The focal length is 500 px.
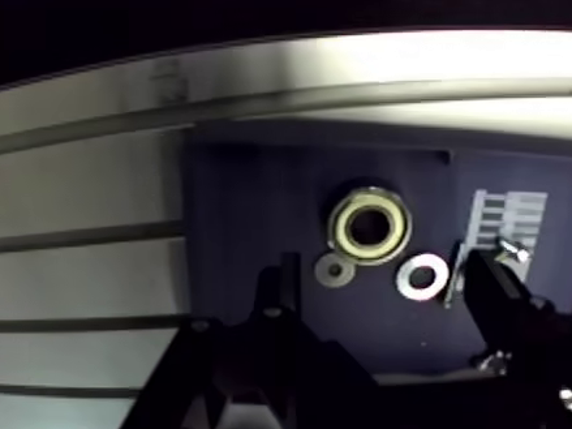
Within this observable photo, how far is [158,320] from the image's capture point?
24.4cm

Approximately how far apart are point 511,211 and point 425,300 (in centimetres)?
5.7

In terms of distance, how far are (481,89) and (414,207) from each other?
0.058 metres

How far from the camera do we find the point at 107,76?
18.7cm

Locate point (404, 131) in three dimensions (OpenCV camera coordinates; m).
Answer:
(0.044, -0.031, 0.182)

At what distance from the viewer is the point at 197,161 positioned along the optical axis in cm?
17.9

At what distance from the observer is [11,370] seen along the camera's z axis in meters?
0.257

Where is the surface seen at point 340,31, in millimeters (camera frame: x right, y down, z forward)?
(21, -71, 184)

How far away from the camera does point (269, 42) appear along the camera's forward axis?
0.183m

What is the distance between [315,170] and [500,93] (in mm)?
86

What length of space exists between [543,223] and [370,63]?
10.7cm

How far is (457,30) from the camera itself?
18.0 centimetres

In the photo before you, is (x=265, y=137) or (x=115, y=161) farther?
(x=115, y=161)

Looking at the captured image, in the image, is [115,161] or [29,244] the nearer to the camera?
[115,161]

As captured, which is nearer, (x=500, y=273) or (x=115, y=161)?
(x=500, y=273)

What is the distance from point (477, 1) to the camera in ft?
0.581

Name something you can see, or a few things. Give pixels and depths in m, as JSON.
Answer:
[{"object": "slotted table", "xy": [48, 188], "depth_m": 0.207}, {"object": "white label", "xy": [508, 214], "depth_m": 0.204}, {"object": "dark tray", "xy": [256, 181], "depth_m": 0.202}, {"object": "larger washer", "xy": [420, 278], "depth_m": 0.217}, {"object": "bearing", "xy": [370, 224], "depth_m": 0.201}, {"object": "smaller washer", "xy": [335, 269], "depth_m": 0.217}]

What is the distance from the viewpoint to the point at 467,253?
0.213m
